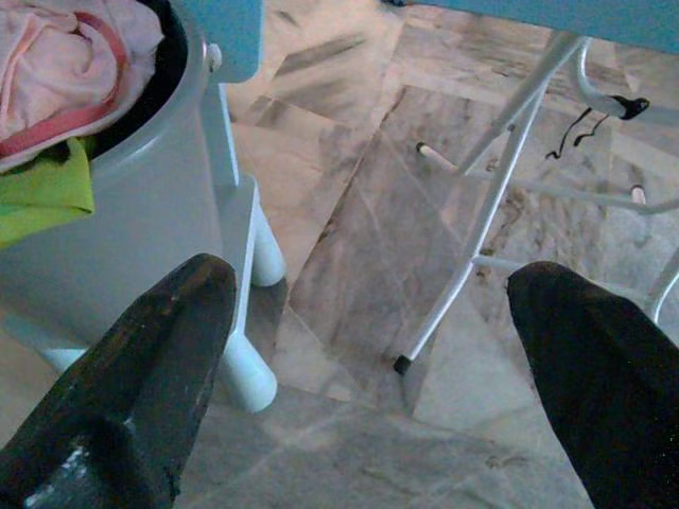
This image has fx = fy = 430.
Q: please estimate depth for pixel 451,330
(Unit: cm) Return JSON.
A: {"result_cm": 82.5}
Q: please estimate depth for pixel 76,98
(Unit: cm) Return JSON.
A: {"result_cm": 27.4}
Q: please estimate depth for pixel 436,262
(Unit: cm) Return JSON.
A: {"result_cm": 89.8}
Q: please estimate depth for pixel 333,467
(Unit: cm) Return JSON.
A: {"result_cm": 68.8}
